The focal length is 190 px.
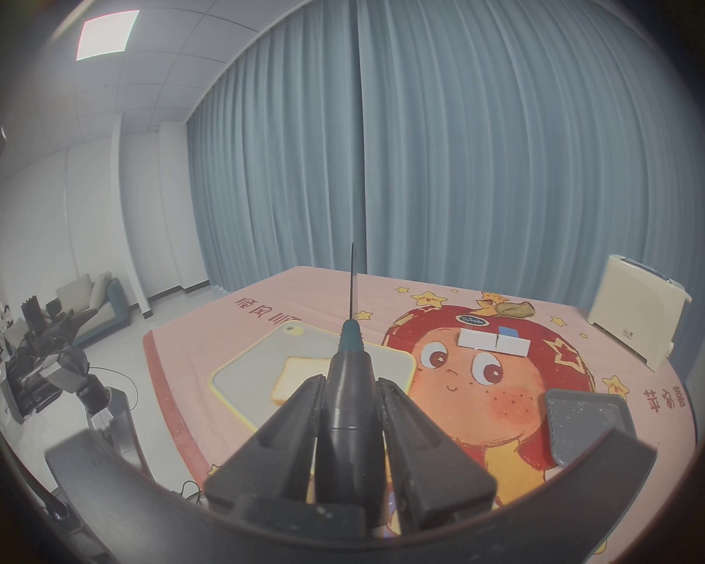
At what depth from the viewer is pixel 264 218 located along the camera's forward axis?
1520 millimetres

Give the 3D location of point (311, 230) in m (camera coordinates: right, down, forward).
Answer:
(-0.283, -0.360, 1.301)

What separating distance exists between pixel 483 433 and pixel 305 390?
0.206 metres

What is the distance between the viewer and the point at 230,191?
1661 mm

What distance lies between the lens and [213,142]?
5.266 feet

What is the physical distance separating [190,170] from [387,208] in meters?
3.157

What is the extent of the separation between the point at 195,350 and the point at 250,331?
11.3 centimetres

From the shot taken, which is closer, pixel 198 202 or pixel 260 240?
pixel 260 240

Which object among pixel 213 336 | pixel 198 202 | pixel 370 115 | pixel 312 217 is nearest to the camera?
pixel 213 336

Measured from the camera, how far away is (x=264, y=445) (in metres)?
0.044

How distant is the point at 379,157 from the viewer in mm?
890

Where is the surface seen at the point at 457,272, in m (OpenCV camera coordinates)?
(0.546, -0.050, 0.912)

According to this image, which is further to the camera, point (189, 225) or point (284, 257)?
point (189, 225)

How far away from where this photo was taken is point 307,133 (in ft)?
3.410

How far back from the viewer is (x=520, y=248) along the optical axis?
27.59 inches

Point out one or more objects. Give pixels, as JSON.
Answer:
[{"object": "dark plate", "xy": [588, 421]}]

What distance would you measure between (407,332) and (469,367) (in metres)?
0.120

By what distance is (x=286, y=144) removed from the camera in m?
1.141
